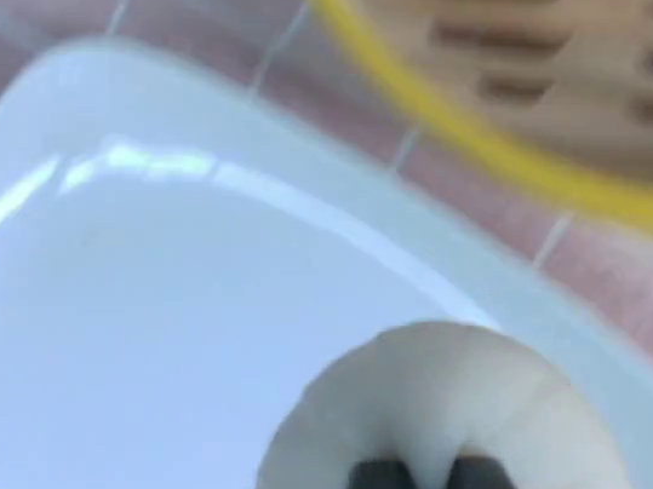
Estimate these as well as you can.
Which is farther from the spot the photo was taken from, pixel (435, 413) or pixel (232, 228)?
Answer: Farther: pixel (232, 228)
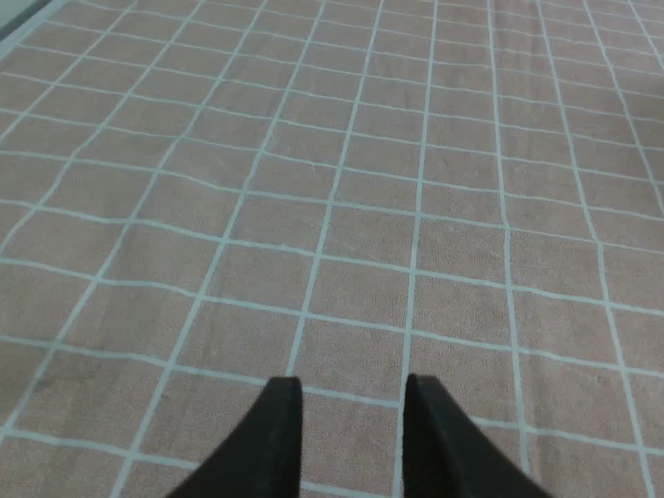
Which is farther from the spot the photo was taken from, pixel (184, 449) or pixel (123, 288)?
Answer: Farther: pixel (123, 288)
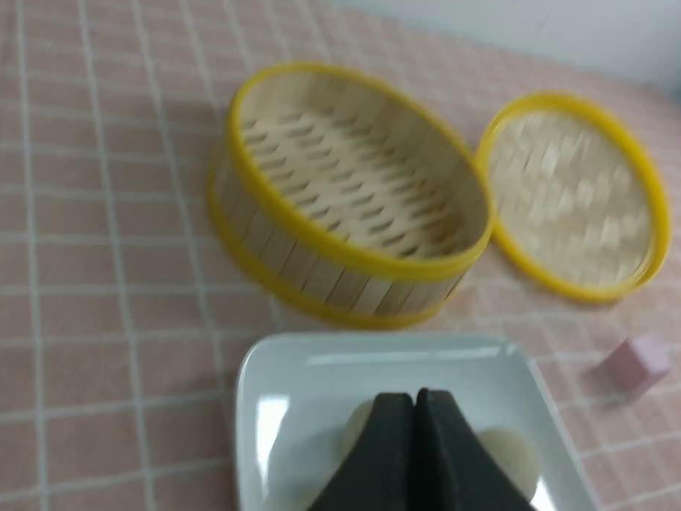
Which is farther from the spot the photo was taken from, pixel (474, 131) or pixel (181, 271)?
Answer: Farther: pixel (474, 131)
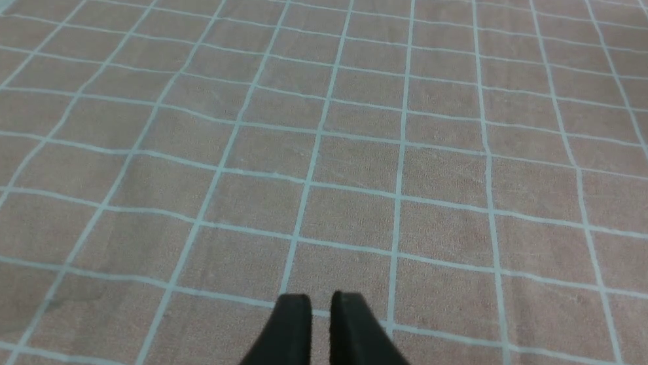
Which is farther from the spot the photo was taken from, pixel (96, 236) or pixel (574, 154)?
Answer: Farther: pixel (574, 154)
